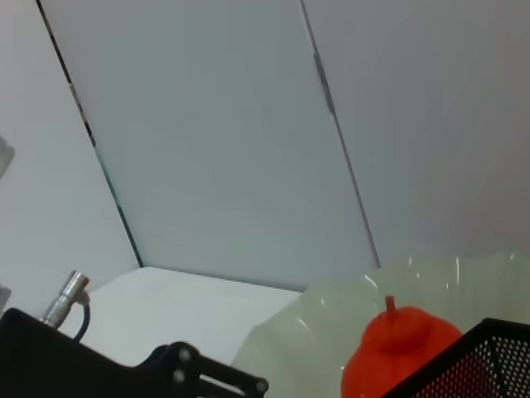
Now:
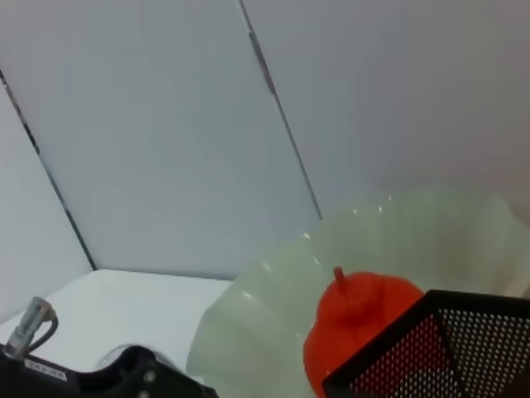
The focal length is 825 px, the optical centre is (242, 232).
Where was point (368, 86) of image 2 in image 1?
[430, 112]
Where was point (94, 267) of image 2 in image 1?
[142, 264]
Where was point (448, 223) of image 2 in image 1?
[500, 250]
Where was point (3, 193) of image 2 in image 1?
[61, 187]
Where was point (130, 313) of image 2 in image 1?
[177, 313]
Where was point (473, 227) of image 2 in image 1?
[524, 256]
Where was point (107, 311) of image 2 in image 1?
[154, 308]
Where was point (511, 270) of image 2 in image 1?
out of view
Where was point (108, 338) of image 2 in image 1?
[155, 335]
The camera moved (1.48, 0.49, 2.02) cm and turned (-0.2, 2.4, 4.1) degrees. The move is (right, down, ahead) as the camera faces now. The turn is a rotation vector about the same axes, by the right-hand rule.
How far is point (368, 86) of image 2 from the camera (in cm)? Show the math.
In image 1: (430, 112)
Lens distortion: small
Corrected for the turn = (430, 112) rotated by (0.2, -2.4, -4.1) degrees = (385, 98)
Shift in x = 385 − 368 = 17 px
Pixels from centre = 385 − 242 = 143 px
Depth = (focal length × move right − pixels from centre × move ahead) ÷ shift = (825 × 1.48 − 143 × 2.02) ÷ 17 = (1221 − 288.86) ÷ 17 = 932.14 ÷ 17 = 54.8 cm
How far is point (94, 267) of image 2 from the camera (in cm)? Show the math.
In image 1: (142, 264)
Lens distortion: small
Corrected for the turn = (142, 264) rotated by (0.2, -2.4, -4.1) degrees = (109, 270)
Shift in x = 109 − 94 = 15 px
Pixels from centre = 109 − 242 = -133 px
Depth = (focal length × move right − pixels from centre × move ahead) ÷ shift = (825 × 1.48 − (-133) × 2.02) ÷ 15 = (1221 − (-268.66)) ÷ 15 = 1489.66 ÷ 15 = 99.3 cm
